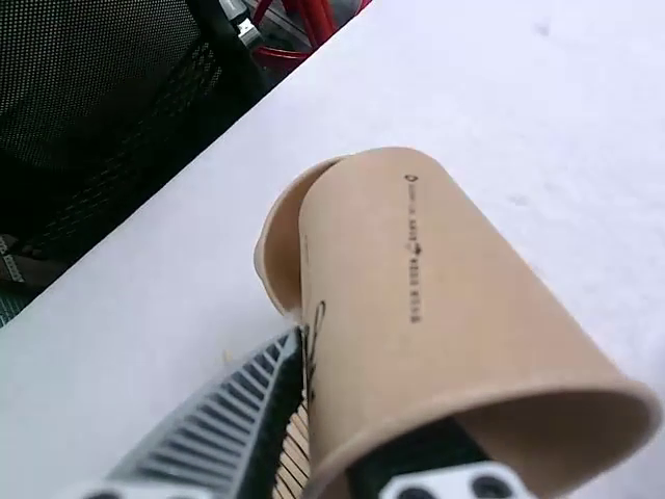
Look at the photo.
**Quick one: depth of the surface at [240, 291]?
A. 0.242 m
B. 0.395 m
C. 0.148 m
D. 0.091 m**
B.

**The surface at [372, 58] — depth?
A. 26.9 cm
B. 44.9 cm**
B.

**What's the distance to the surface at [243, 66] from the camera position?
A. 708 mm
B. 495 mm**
A.

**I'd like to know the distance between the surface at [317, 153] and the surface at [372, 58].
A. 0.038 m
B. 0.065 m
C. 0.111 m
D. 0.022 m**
C.

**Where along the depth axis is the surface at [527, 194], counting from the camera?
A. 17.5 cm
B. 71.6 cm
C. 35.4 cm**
C.

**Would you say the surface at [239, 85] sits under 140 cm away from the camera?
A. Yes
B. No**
A.

